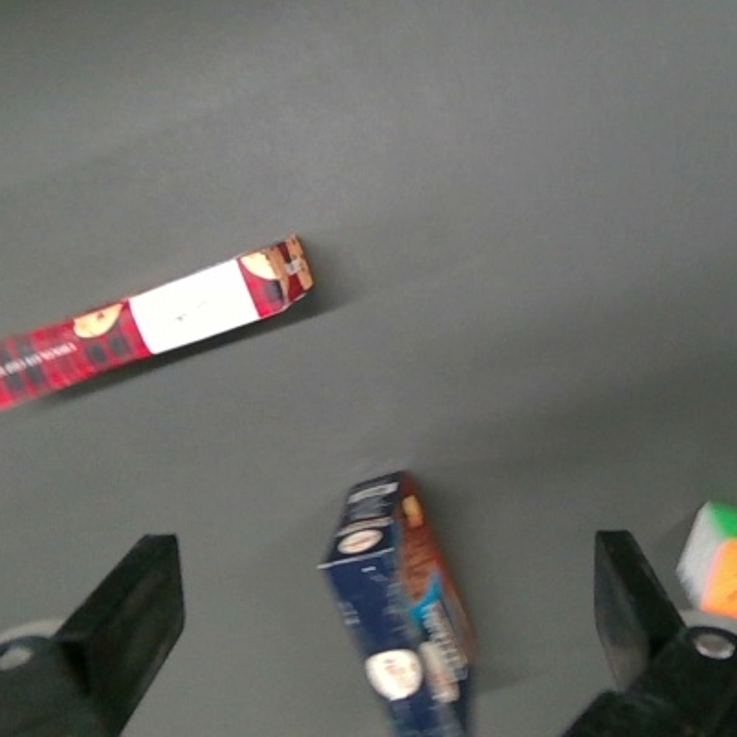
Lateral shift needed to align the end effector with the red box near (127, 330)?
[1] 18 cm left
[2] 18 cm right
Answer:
1
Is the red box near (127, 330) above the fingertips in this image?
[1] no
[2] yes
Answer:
2
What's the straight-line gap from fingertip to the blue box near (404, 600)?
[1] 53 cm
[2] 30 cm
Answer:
2
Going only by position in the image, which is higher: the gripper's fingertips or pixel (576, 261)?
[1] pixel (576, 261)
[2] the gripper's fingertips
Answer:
1
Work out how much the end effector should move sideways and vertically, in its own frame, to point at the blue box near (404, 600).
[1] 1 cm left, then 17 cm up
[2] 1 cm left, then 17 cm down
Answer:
2
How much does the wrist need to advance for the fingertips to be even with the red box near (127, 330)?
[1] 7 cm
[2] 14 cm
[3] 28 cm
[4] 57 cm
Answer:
3
